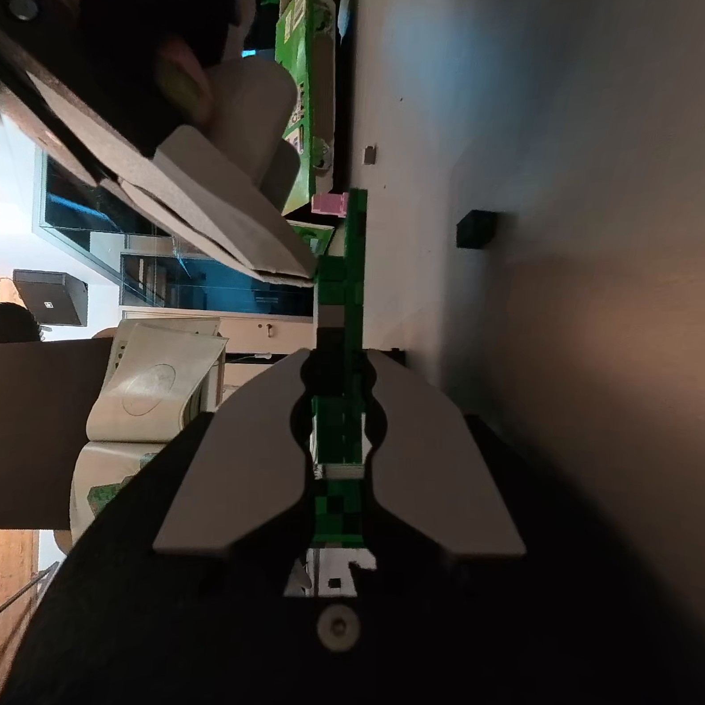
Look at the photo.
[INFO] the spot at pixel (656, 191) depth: 69 millimetres
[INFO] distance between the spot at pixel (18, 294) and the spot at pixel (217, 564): 4341 millimetres
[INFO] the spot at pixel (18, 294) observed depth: 3146 millimetres
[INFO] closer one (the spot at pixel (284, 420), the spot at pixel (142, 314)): the spot at pixel (284, 420)
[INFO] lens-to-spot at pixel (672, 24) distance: 70 millimetres
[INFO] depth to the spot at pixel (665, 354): 65 millimetres
